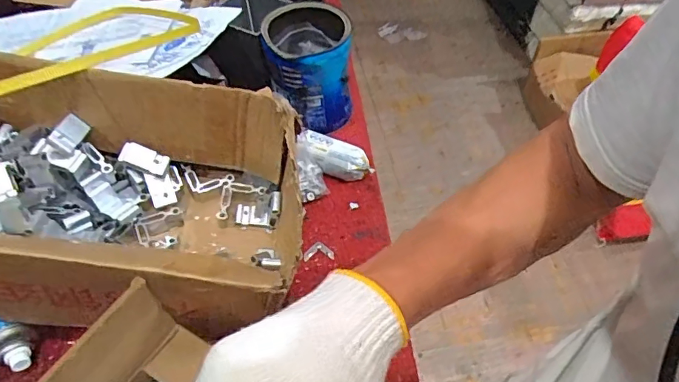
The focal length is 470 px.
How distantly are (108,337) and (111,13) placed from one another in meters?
0.426

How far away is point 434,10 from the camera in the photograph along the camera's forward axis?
168.9cm

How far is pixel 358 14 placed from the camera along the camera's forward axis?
1609 mm

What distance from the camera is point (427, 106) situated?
1636 mm

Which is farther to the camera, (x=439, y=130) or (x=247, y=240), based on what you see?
(x=439, y=130)

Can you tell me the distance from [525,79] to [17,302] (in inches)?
63.86

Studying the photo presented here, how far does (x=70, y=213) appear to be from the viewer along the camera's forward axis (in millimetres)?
516

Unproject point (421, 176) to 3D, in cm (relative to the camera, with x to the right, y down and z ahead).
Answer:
(27.0, -4.7, 154.8)

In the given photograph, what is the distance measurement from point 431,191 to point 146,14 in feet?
3.588

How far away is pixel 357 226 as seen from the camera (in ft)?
2.046

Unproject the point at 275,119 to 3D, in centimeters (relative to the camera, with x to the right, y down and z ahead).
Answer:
(-7.2, -8.2, 54.2)

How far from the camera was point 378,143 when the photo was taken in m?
1.558

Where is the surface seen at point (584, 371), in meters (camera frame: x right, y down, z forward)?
(0.171, 0.126, 0.322)

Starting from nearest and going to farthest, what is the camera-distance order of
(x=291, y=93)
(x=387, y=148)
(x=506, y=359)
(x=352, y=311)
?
(x=352, y=311) → (x=291, y=93) → (x=506, y=359) → (x=387, y=148)

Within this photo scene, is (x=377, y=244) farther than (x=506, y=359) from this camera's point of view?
No

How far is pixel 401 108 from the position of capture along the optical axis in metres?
1.621

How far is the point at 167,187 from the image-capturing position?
0.561 metres

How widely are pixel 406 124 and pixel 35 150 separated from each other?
123.7 cm

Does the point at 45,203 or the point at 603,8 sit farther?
the point at 603,8

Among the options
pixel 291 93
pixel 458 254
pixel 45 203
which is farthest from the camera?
pixel 291 93

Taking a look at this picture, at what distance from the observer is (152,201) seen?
1.850ft

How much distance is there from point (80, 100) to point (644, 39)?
508 mm

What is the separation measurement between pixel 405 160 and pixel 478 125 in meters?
0.295
